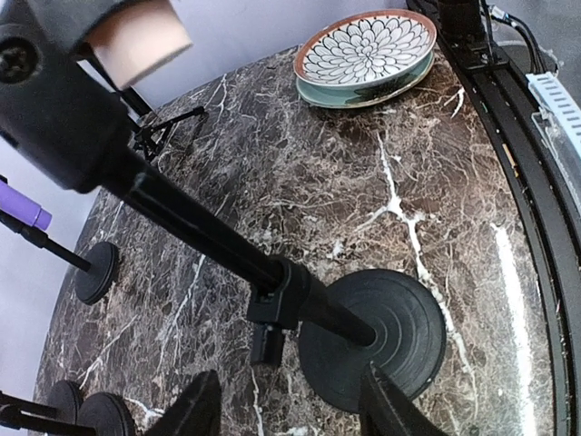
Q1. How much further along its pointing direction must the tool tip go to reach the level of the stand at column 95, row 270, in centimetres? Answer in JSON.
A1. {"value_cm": 28.5}

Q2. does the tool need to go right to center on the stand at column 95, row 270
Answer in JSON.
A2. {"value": false}

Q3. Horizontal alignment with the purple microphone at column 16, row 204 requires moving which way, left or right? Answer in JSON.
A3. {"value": "left"}

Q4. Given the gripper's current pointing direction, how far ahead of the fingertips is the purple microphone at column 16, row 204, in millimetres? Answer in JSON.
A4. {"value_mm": 206}

